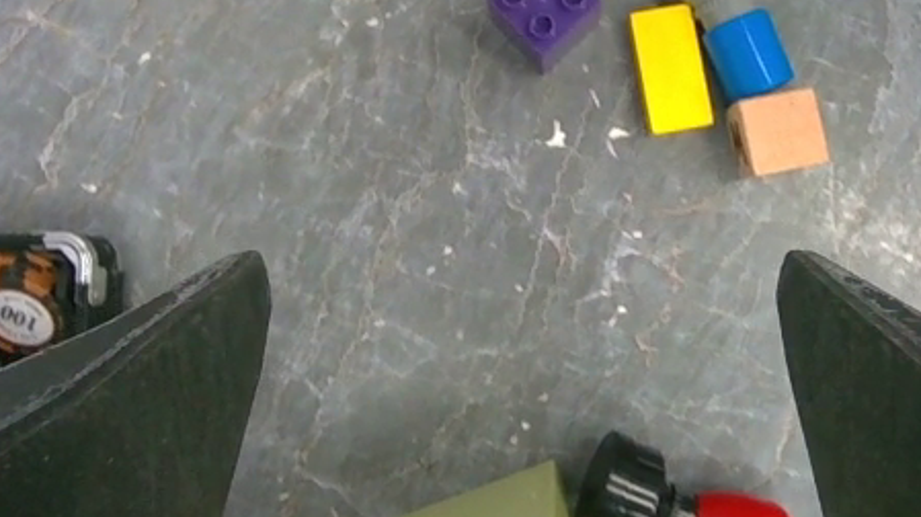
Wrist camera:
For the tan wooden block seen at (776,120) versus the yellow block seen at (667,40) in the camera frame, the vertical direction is down.
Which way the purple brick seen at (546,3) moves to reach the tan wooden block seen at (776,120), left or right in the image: right.
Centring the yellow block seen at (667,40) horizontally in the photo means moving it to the left.
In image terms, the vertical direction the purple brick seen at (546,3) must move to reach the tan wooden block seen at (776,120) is down.
